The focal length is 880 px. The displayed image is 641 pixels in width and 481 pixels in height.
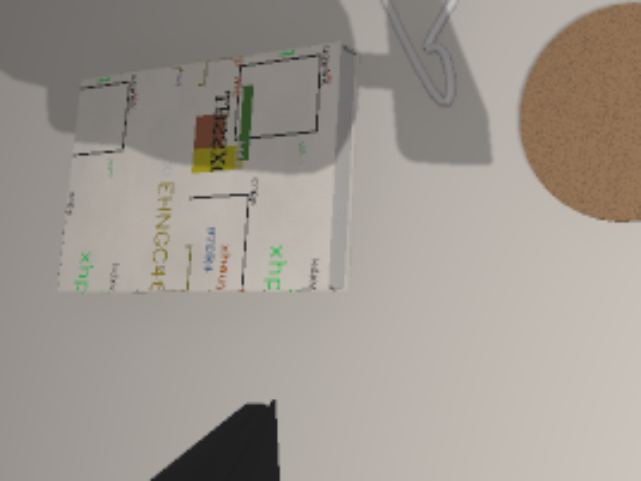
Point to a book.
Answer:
(216, 175)

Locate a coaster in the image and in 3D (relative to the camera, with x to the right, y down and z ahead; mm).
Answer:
[630, 113], at (139, -57, 378)

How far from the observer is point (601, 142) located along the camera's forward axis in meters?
0.384

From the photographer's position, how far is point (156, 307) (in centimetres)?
52.7

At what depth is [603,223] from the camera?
384mm

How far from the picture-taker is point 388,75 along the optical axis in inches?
18.02

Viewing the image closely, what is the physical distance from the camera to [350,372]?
0.450m

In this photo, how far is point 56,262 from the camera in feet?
1.895

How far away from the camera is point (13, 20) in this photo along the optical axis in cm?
63.4
